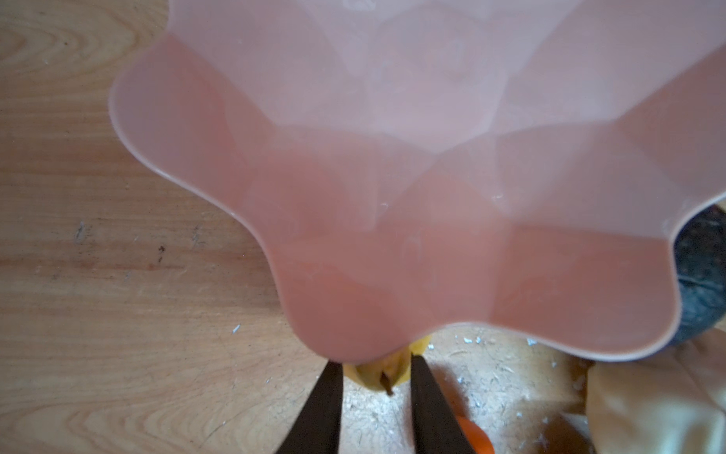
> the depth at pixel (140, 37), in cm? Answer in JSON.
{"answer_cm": 16.0}
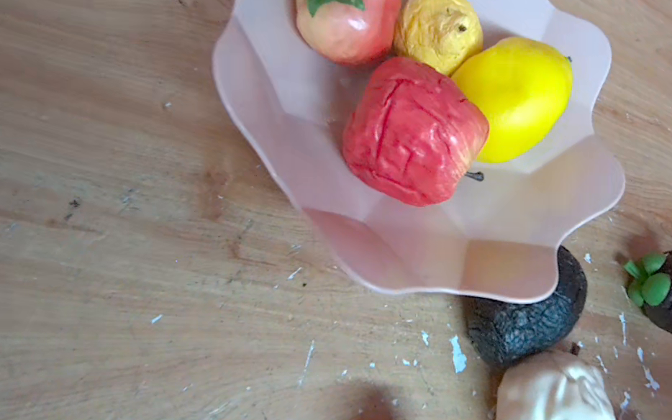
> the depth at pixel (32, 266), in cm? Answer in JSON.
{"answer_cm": 23.0}
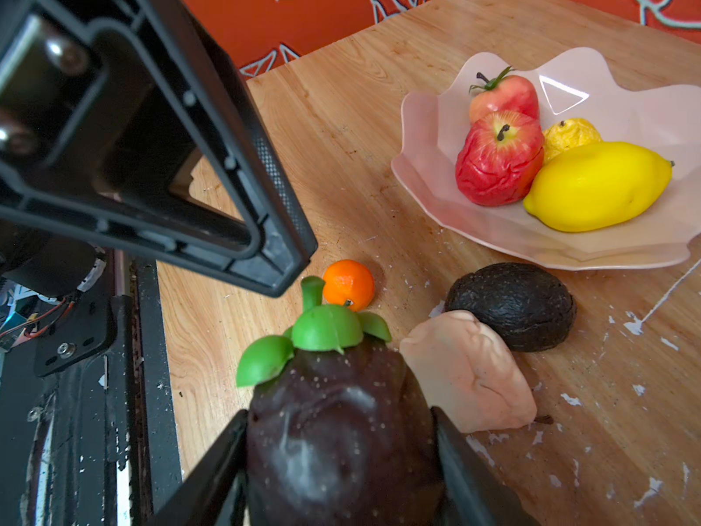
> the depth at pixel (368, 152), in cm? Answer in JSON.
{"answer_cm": 36.9}
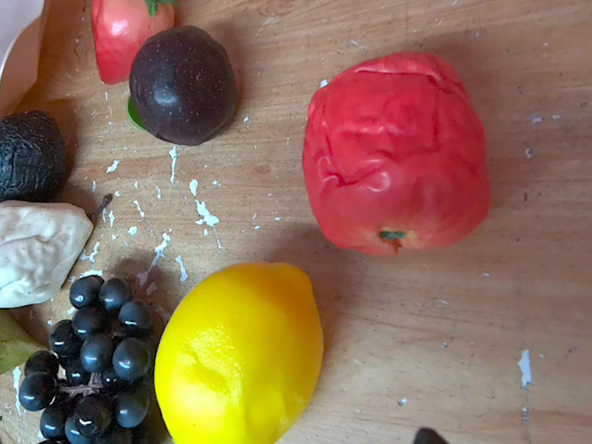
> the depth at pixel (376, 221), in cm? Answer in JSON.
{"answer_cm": 16.8}
